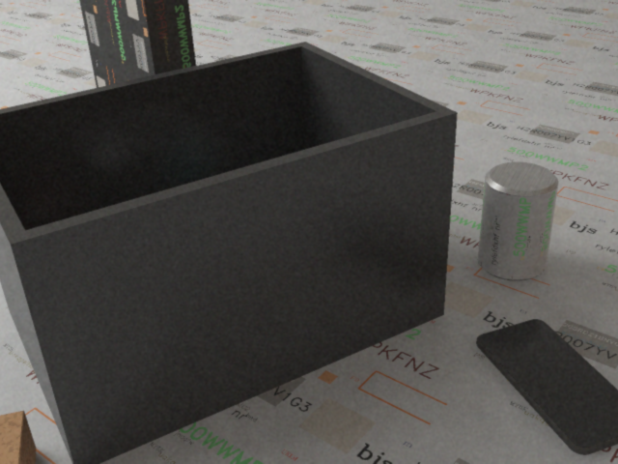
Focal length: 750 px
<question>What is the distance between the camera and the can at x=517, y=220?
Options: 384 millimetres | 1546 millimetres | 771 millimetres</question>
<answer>771 millimetres</answer>
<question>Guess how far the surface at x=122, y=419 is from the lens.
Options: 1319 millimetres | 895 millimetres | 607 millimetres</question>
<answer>607 millimetres</answer>
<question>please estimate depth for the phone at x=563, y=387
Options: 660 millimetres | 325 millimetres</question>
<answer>660 millimetres</answer>
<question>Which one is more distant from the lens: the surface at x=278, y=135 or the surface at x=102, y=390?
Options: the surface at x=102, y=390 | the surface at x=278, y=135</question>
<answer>the surface at x=278, y=135</answer>
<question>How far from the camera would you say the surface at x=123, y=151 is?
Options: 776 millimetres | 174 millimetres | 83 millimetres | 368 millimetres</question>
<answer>776 millimetres</answer>
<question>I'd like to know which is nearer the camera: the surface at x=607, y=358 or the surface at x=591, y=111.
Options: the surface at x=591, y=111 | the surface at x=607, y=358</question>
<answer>the surface at x=607, y=358</answer>
